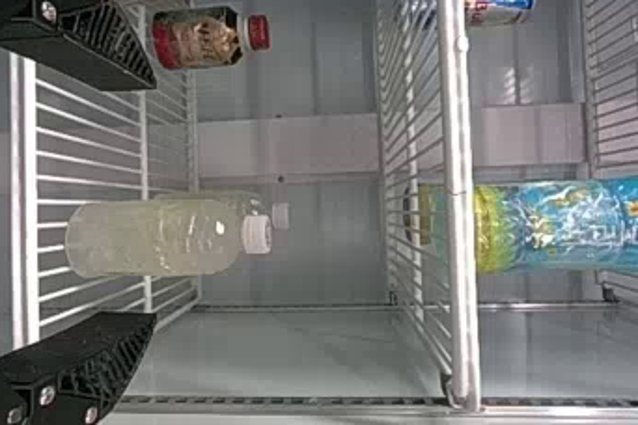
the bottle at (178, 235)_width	5.7cm.
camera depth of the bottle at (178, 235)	30.1cm.
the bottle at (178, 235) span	15.2cm.
